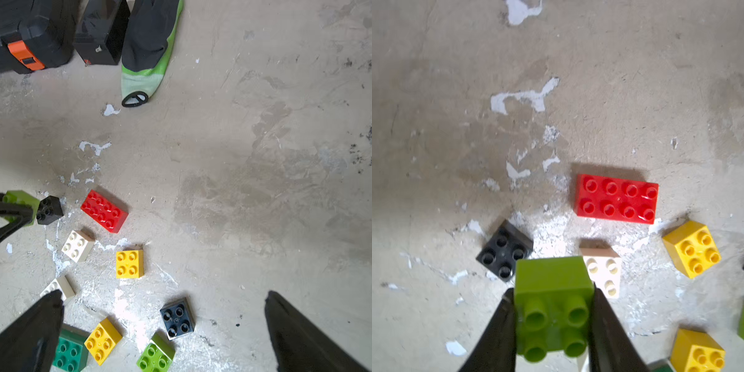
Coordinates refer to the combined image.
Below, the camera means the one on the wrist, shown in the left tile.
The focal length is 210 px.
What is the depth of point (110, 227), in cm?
28.8
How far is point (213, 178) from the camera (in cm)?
29.1
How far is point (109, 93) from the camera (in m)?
0.372
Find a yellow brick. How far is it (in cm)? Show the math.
Pixel: (103, 341)
Endpoints: (91, 333), (113, 349)
Apparent span = √((113 − 91)² + (349 − 333)²) = 27 px
Actual span ≈ 3.2 cm
Depth = focal length × actual span ÷ apparent span = 210 × 3.2 ÷ 27 = 24.9 cm
